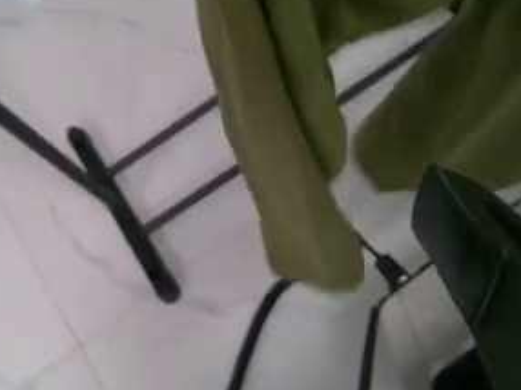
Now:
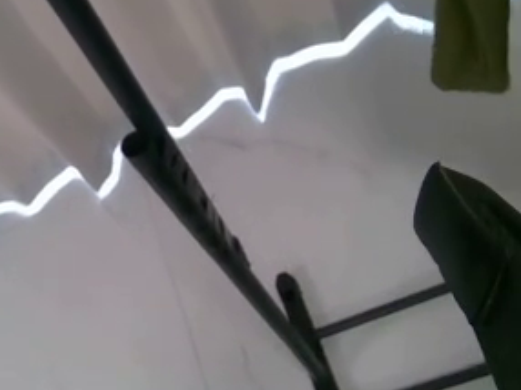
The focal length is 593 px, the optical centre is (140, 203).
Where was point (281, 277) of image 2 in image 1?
[71, 131]
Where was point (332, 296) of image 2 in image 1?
[118, 136]
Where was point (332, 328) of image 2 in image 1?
[121, 164]
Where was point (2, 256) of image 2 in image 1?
out of view
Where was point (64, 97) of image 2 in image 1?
out of view
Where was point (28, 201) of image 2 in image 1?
out of view
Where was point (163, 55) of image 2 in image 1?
out of view
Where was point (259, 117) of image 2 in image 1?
out of view
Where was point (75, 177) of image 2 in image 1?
out of view
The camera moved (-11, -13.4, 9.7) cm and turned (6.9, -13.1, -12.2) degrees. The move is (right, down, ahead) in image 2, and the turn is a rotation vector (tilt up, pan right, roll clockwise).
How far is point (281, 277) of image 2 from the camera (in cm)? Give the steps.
In image 1: (71, 131)
Lens distortion: small
Corrected for the turn = (71, 131) rotated by (-6.9, 13.1, 12.2) degrees = (215, 204)
Shift in y = 204 - 277 = -73 px
Pixels from centre = 204 - 203 = 1 px
Depth = (focal length · move down - pixels from centre · move ahead) / shift = (593 · (-13.4) - 1 · 9.7) / (-73) = (-7946.2 - 9.7) / (-73) = -7955.9 / (-73) = 109.0 cm
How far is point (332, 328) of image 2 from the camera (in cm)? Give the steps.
In image 1: (121, 164)
Lens distortion: small
Corrected for the turn = (121, 164) rotated by (-6.9, 13.1, 12.2) degrees = (258, 247)
Shift in y = 247 - 328 = -81 px
Pixels from centre = 247 - 203 = 44 px
Depth = (focal length · move down - pixels from centre · move ahead) / shift = (593 · (-13.4) - 44 · 9.7) / (-81) = (-7946.2 - 426.8) / (-81) = -8373 / (-81) = 103.4 cm
